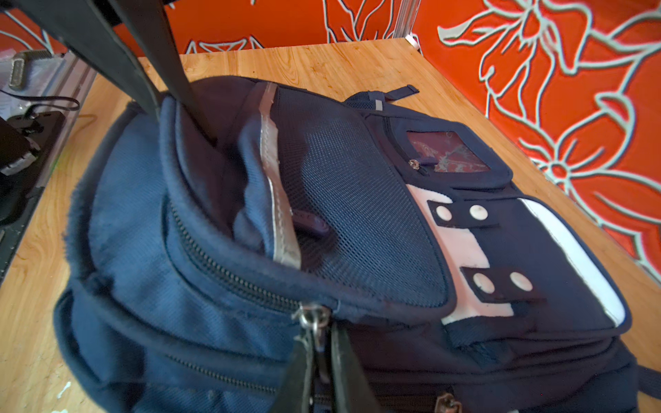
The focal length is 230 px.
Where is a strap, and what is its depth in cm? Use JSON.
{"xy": [72, 19], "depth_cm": 7.3}
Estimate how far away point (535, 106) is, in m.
0.396
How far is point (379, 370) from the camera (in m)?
0.110
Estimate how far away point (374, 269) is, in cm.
9.8
